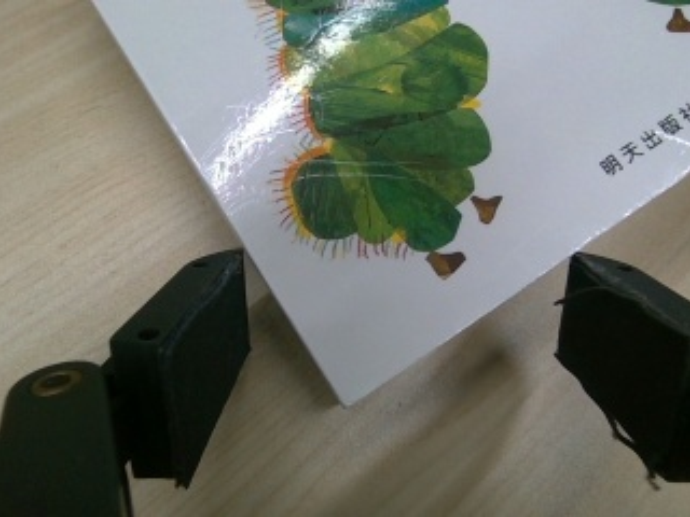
**Question:** Pixel [604, 67]: more than 9in from the lens or not? Write 1 for yes and 0 for no.
**Answer:** 0

**Question:** What's the z-distance of the book at [514, 98] from the camera?
**Answer:** 4.0in.

**Question:** From where this photo was taken, how far away is pixel [425, 401]?
**Answer:** 4.2in.

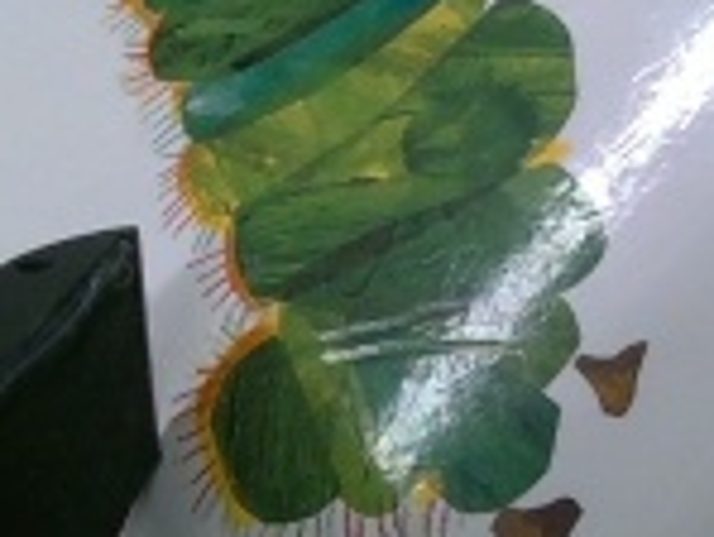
**Question:** Pixel [596, 194]: more than 5in from the lens or not? Write 1 for yes and 0 for no.
**Answer:** 0

**Question:** What's the z-distance of the book at [702, 31] from the camera?
**Answer:** 3.4in.

**Question:** From where this photo was taken, how far away is pixel [639, 323]?
**Answer:** 3.2in.

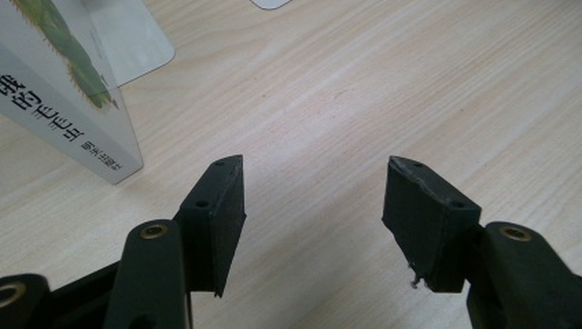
**Question:** Pixel [412, 28]: more than 13in from the lens or not? Write 1 for yes and 0 for no.
**Answer:** 0

**Question:** What's the z-distance of pixel [475, 278] from the camera?
**Answer:** 2.7in.

**Question:** From where this photo was taken, how far away is the book at [62, 103]?
**Answer:** 3.8in.

